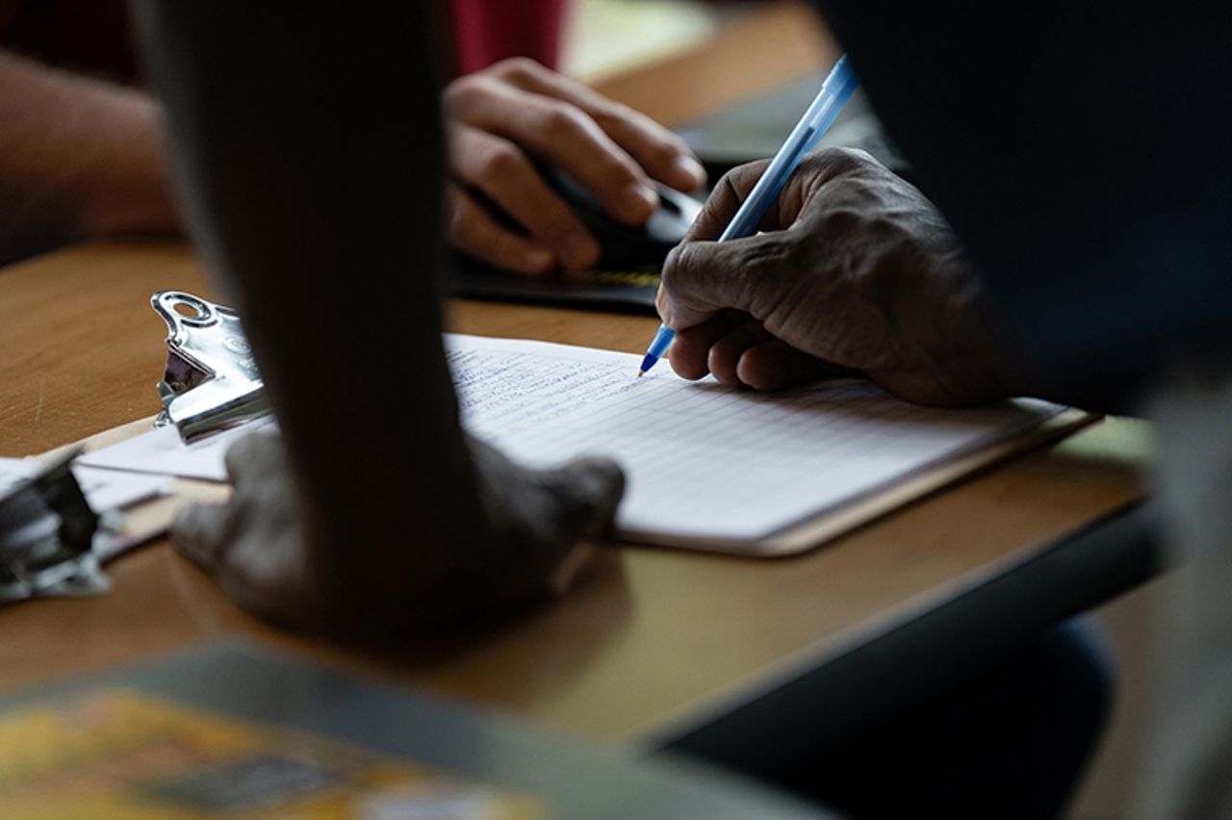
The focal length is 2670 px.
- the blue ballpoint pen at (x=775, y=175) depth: 0.998m.
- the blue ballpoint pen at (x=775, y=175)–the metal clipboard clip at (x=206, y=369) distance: 0.225m.
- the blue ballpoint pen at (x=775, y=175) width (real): 0.008m.
